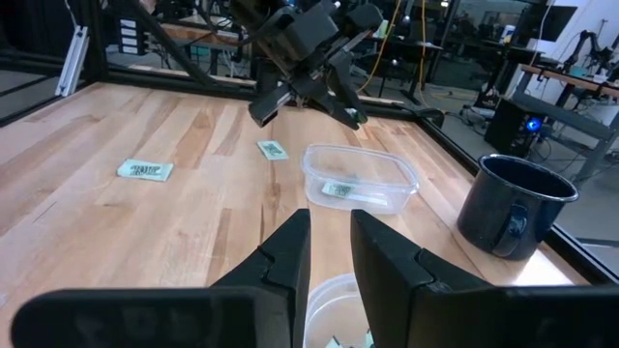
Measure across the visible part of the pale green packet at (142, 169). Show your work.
Real size ~ 6.2 cm
Edges: (119, 167), (169, 172)
Apparent size = sqrt((169 - 119)**2 + (172 - 167)**2) = 50 px
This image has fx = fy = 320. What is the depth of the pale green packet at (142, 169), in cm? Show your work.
Depth = focal length * real size / apparent size = 320 * 6.2 / 50 = 39.7 cm
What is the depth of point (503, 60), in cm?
348.8
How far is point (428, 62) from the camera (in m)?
4.180
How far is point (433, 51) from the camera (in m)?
4.084
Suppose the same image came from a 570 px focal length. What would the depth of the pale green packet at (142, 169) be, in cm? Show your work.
Depth = focal length * real size / apparent size = 570 * 6.2 / 50 = 70.7 cm
